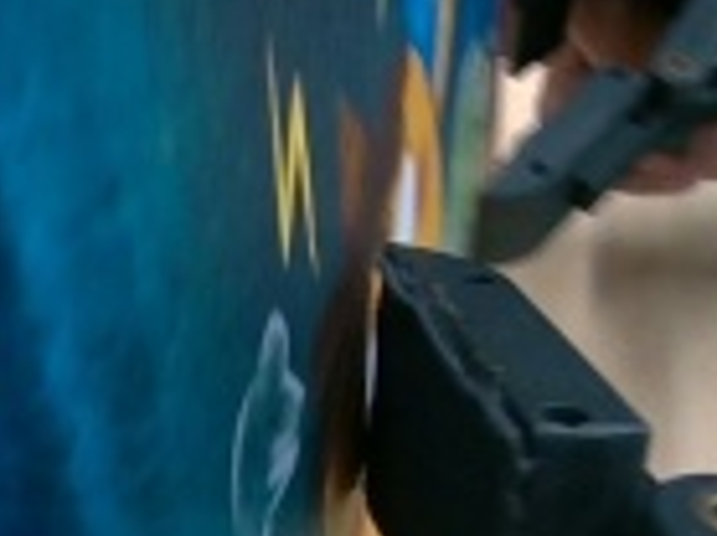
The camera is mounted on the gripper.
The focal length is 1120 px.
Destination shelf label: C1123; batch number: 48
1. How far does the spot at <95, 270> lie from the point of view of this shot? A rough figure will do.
about 53 mm
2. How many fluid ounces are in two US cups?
There are 16 US fluid ounces in two US cups.
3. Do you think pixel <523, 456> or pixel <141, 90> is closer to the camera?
pixel <141, 90>
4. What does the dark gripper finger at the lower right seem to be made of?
It seems to be made of black plastic.
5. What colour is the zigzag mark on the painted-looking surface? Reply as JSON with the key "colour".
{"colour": "yellow"}
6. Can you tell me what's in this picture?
It's a blurry close-up of a blue surface with printed or painted artwork on the left, next to dark gripper fingers on the right.
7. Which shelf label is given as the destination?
The destination shelf label is C1123.
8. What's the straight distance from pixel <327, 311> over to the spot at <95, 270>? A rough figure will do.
about 43 mm
